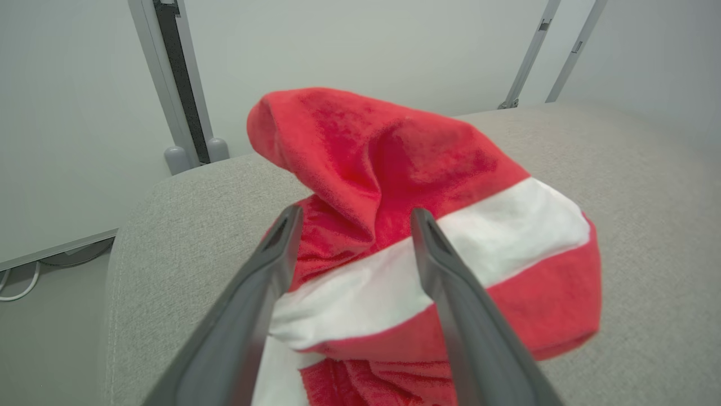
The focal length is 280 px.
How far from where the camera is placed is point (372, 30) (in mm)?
602

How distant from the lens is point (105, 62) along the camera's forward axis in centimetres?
40.9

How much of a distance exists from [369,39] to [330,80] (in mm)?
125

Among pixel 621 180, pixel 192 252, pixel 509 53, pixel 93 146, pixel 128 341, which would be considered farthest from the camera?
pixel 509 53

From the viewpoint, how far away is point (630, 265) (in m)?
0.242

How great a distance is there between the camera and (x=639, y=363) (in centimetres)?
17.7

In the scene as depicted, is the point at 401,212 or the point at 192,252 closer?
the point at 401,212

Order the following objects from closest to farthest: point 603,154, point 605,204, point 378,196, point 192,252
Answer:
point 378,196 → point 192,252 → point 605,204 → point 603,154

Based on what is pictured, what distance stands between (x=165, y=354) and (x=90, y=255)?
645 millimetres

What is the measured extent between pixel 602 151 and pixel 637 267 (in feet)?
0.852

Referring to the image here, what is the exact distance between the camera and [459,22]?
0.704 meters

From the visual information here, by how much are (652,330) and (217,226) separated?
0.365 meters

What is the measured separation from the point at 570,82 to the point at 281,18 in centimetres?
89.0

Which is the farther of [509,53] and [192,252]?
[509,53]

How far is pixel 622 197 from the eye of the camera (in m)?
0.325

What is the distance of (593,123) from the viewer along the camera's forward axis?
534mm

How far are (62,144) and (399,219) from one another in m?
0.612

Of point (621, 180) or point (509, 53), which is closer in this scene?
point (621, 180)

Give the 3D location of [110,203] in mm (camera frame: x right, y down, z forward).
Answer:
(-497, 6, 538)

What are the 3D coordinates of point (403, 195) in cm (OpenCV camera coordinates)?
(2.0, -0.3, 12.4)

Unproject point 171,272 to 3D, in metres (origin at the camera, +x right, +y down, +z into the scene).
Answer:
(-0.148, 0.057, 0.216)

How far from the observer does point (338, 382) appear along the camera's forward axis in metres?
0.141

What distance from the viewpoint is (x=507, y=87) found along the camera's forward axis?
3.258ft
